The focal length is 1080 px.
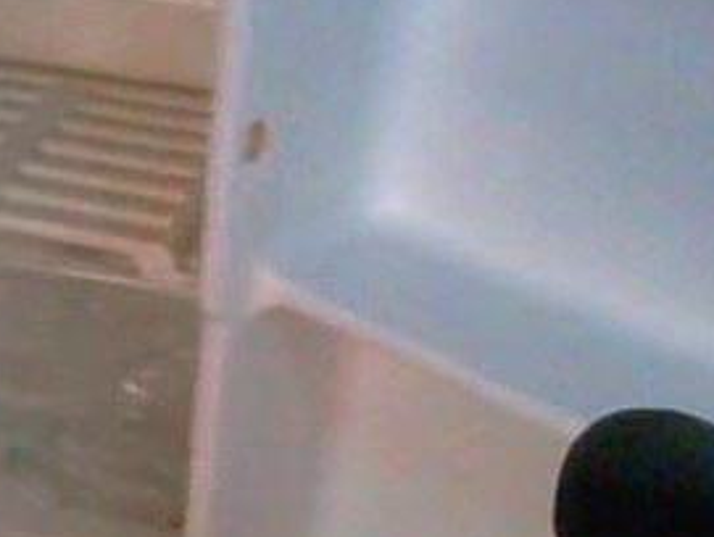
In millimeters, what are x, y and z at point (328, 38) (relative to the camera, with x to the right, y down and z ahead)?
(-11, -78, 381)

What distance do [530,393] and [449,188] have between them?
97mm

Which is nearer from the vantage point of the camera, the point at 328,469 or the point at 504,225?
the point at 504,225

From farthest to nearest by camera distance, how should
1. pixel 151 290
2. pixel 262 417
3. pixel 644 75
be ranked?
pixel 151 290 > pixel 262 417 > pixel 644 75

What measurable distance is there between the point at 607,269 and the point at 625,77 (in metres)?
0.066

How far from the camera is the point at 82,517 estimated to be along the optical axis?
0.775 meters

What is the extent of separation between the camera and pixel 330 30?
1.247ft

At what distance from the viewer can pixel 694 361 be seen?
1.235 ft

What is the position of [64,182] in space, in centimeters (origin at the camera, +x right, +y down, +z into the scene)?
(-19.6, -5.8, 71.1)

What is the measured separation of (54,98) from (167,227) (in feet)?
0.705

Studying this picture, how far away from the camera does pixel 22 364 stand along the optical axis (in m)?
0.736

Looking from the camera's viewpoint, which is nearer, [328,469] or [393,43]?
[393,43]

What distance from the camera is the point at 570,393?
1.174 ft

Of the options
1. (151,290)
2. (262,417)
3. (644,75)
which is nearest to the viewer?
(644,75)

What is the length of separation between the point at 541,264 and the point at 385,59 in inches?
3.67

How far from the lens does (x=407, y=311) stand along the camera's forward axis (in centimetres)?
38.9

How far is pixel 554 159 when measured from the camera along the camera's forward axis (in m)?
0.393

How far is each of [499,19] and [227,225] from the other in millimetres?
115

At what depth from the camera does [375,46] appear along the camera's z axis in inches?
15.87

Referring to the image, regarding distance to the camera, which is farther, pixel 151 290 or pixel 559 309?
pixel 151 290

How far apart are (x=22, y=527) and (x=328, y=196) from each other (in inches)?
18.48

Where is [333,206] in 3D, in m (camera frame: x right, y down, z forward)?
(-0.010, -0.023, 0.420)

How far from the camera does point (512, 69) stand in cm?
39.2
